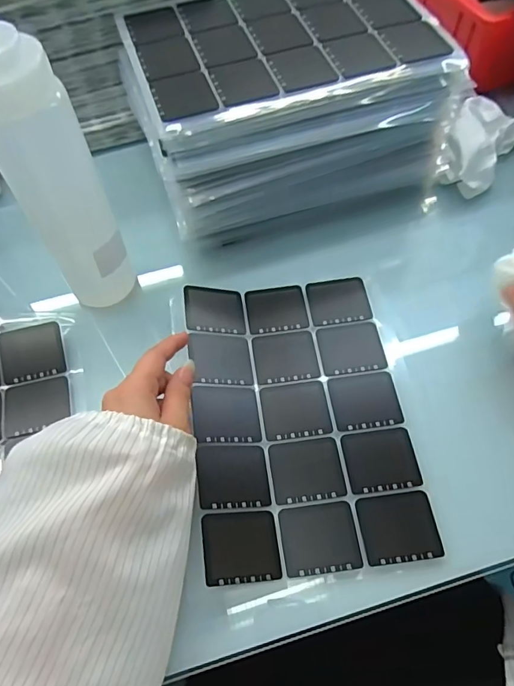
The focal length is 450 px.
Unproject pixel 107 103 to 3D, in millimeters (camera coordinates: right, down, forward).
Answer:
(-170, -263, 552)

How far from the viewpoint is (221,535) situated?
30.7 centimetres

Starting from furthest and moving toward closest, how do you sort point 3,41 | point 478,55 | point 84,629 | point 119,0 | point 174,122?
1. point 478,55
2. point 119,0
3. point 174,122
4. point 3,41
5. point 84,629

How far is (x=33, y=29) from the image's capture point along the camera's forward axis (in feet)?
1.584

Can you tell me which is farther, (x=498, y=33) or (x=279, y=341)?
(x=498, y=33)

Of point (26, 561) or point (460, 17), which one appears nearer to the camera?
point (26, 561)

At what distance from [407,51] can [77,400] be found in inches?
16.47

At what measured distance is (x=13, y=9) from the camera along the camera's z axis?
0.468 meters

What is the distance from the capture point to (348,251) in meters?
0.544

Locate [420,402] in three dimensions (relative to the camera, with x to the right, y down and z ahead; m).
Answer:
(0.138, 0.052, 0.380)

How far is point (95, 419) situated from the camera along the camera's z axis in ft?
0.983

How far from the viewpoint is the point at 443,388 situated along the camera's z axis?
391mm

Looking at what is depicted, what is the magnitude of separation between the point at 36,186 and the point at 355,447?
307 mm

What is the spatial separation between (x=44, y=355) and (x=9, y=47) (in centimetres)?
22.0

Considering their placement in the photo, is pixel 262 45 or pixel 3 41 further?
pixel 262 45

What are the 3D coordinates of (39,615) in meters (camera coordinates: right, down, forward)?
(-0.125, 0.157, 0.238)

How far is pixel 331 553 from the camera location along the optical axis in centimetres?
31.1

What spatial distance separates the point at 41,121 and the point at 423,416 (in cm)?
34.9

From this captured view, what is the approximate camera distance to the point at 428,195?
53.9 cm

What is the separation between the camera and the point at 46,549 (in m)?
0.251

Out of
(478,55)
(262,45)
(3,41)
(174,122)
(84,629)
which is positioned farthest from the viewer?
(478,55)

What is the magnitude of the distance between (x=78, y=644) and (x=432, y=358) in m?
0.348

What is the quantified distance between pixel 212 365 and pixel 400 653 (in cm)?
32.8
